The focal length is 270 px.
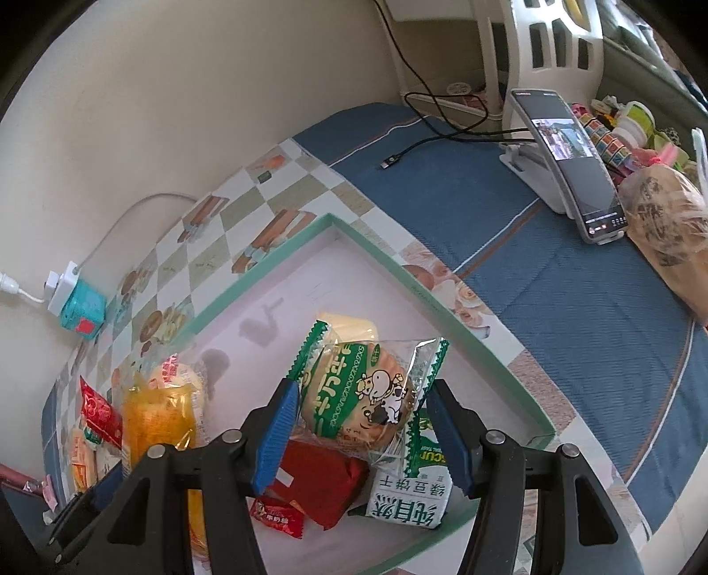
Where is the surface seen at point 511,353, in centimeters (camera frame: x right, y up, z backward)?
(10.2, -2.8, -15.9)

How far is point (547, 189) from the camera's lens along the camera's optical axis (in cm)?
20.5

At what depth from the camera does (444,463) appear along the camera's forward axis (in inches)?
4.65

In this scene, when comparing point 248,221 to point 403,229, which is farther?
point 248,221

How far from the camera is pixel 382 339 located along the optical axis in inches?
7.38

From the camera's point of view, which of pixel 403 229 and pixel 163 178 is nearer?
pixel 403 229

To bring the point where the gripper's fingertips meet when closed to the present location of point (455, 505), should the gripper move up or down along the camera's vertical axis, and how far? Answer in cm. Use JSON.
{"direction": "down", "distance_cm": 7.5}

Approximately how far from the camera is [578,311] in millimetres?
156

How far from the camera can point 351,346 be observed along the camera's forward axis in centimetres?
12.2

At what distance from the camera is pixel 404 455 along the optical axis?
0.102 metres

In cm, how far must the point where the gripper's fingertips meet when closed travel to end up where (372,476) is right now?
5.6

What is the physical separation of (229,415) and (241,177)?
35.2 cm

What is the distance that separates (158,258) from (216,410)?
0.306 m

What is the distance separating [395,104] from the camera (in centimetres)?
43.6

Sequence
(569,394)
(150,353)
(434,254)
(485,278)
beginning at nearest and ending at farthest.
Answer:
(569,394) < (485,278) < (434,254) < (150,353)

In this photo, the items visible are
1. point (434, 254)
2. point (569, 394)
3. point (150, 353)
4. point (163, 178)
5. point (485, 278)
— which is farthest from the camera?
point (163, 178)

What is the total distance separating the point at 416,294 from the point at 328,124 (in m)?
0.385

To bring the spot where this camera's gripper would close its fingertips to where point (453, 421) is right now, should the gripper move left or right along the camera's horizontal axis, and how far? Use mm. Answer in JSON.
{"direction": "right", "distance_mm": 31}

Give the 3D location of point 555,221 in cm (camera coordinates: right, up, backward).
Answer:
(18.1, 8.4, -19.4)

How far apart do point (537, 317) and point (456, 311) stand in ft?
0.202

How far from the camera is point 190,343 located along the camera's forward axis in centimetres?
21.9

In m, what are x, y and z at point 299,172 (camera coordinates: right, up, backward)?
(-0.079, 0.185, -0.323)

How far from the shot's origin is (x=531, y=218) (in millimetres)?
202

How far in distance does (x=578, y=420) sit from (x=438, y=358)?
12.1 centimetres

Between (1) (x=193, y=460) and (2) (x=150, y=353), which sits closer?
(1) (x=193, y=460)

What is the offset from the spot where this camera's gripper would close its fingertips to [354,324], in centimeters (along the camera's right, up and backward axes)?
(-0.4, 2.9, -3.7)

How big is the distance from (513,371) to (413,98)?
18.37 inches
